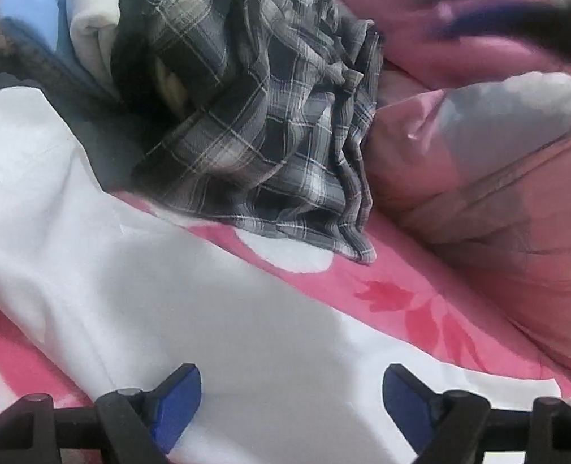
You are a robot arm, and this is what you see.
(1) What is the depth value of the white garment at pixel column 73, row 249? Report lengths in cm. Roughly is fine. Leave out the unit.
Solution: 16
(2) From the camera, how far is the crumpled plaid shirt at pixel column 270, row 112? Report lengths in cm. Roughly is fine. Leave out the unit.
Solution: 27
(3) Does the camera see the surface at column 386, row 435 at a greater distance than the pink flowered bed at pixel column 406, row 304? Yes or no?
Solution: No.
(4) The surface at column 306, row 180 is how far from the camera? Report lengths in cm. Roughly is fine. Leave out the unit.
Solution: 32
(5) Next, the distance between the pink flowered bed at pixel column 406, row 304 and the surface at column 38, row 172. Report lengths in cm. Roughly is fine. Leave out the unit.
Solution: 30
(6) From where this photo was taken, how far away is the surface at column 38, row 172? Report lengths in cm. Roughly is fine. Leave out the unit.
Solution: 15
